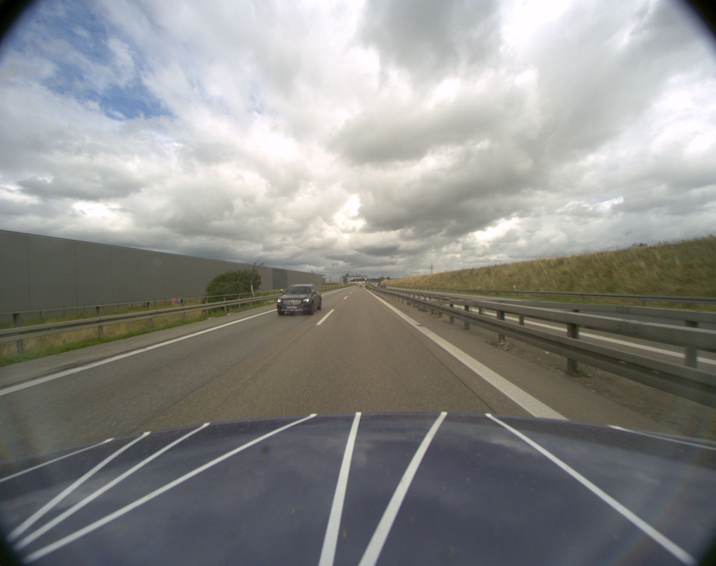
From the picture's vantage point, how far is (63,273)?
51241 millimetres

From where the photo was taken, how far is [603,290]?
2484 cm

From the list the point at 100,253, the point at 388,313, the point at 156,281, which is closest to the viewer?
the point at 388,313

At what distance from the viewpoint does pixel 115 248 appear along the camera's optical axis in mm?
61920

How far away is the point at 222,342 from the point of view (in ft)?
25.9

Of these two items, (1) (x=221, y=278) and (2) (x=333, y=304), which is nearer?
(2) (x=333, y=304)

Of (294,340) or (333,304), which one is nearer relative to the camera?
(294,340)

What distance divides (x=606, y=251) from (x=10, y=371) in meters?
47.6

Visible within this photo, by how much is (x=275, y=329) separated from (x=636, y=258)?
119 ft

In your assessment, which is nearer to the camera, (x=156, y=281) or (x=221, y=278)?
(x=221, y=278)

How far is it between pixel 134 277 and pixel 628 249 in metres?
97.8

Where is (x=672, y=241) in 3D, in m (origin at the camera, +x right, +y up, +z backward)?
(31.17, 4.05, -25.00)

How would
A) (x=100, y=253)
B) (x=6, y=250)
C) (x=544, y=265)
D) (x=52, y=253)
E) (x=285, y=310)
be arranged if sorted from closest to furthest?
(x=285, y=310) → (x=544, y=265) → (x=6, y=250) → (x=52, y=253) → (x=100, y=253)

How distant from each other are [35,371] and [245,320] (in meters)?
7.50

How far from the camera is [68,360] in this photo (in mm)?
6486

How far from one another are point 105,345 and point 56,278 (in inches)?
2622

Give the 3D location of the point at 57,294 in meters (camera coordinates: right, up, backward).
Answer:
(-59.31, -2.27, -50.01)

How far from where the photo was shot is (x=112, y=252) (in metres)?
61.0

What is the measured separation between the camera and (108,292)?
59.8 meters

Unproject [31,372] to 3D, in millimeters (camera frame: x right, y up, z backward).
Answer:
(-7153, -1951, -5541)

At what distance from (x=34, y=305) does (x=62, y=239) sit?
13.6 meters

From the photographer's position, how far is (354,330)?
914 cm

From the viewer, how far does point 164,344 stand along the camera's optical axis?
7.89 m
